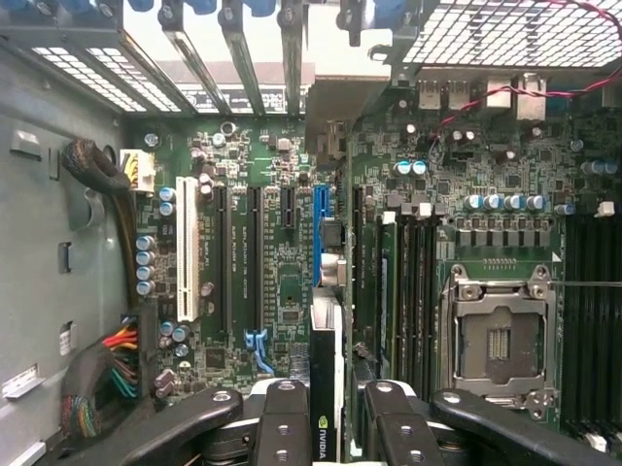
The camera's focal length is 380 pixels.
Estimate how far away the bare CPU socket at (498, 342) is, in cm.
24.9
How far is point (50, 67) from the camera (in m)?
0.16
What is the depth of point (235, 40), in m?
0.14
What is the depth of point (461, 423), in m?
0.09
